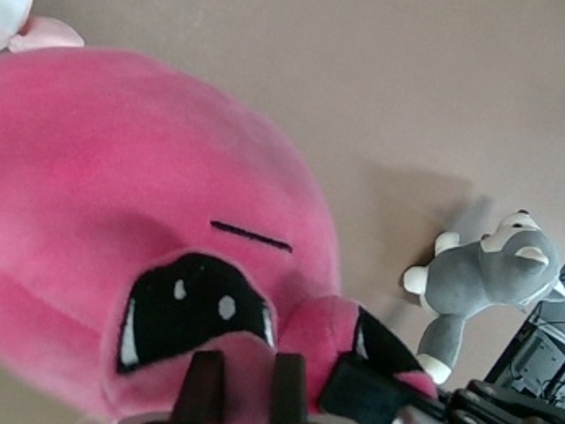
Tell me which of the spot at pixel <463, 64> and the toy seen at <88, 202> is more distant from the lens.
spot at pixel <463, 64>

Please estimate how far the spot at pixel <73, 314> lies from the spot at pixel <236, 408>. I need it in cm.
6.3

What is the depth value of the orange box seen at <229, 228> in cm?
no orange box in this image

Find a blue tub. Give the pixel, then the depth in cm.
not visible

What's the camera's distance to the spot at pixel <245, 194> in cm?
20.7

